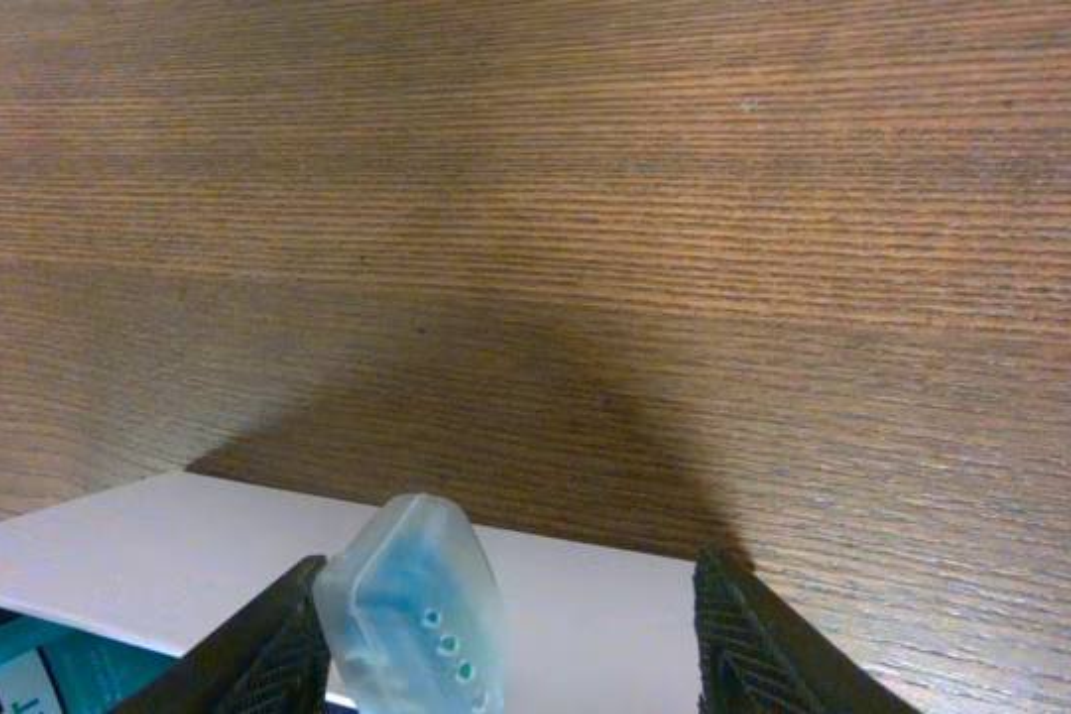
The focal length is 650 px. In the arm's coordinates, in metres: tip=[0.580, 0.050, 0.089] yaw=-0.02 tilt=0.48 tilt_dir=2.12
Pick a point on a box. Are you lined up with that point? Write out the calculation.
Box: at (135, 564)
Where the gripper would land: (587, 469)
Offset right in the image ≈ -0.095 m
Offset up in the image ≈ -0.015 m
Image right, in the arm's axes = (cos(yaw), sin(yaw)) = (cos(-0.02), sin(-0.02)) = (1.000, -0.020)
Image up, in the arm's axes = (-sin(yaw), cos(yaw)) = (0.020, 1.000)
Move = offset right × image right + offset up × image up = -0.095 × (1.000, -0.020) + (-0.015) × (0.020, 1.000) = (-0.095, -0.013) m
Target = tip + move = (0.580, 0.050) + (-0.095, -0.013) = (0.485, 0.037) m
Distance to move = √((-0.095)² + (-0.013)²) = 0.096 m
Lined up (within 0.02 m)? 0.096 ≥ 0.02, so no
